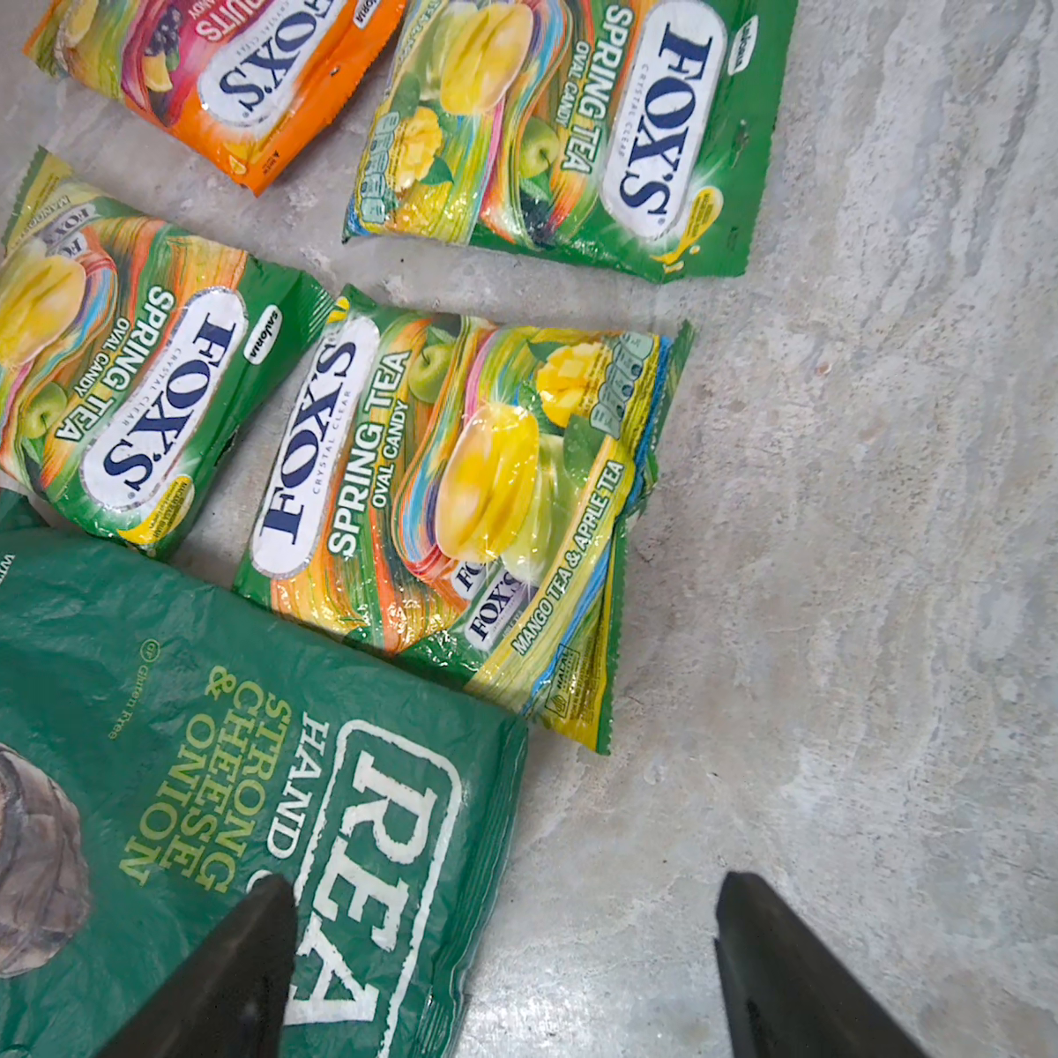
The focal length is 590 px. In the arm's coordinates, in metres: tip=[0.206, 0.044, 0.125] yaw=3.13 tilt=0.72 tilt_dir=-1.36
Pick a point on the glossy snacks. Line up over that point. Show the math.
Glossy snacks: pixel (494, 477)
Where the gripper would land: (562, 802)
Error right in the image ~ -0.018 m
Error up in the image ~ 0.104 m
Image right, in the arm's axes = (cos(yaw), sin(yaw)) = (cos(3.13), sin(3.13)) = (-1.000, 0.012)
Image up, in the arm's axes = (-sin(yaw), cos(yaw)) = (-0.012, -1.000)
Move = error right * image right + error up * image up = -0.018 * (-1.000, 0.012) + 0.104 * (-0.012, -1.000) = (0.017, -0.104) m
Target = tip + move = (0.206, 0.044) + (0.017, -0.104) = (0.223, -0.060) m
Length of the move = sqrt(0.017**2 + (-0.104)**2) = 0.105 m
Lined up to begin with (within 0.02 m)? 0.105 >= 0.02, so no
